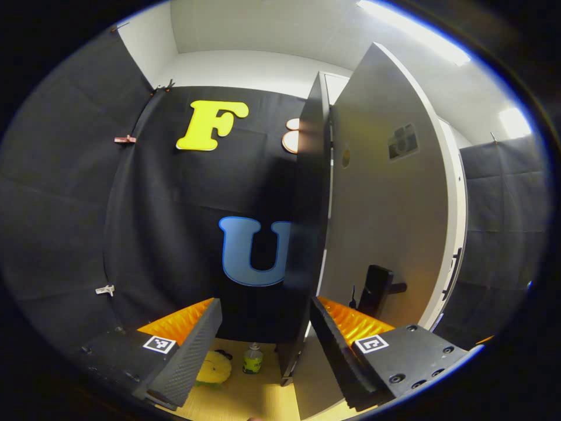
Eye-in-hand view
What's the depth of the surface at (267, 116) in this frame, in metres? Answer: Its depth is about 0.744 metres.
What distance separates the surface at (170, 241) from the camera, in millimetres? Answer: I'd estimate 608 millimetres.
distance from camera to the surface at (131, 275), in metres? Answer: It's 0.537 metres away.
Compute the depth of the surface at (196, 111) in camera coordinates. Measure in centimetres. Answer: Maybe 66.6 centimetres.
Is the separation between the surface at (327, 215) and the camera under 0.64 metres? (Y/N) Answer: Y
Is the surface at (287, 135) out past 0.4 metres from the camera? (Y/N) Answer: Y
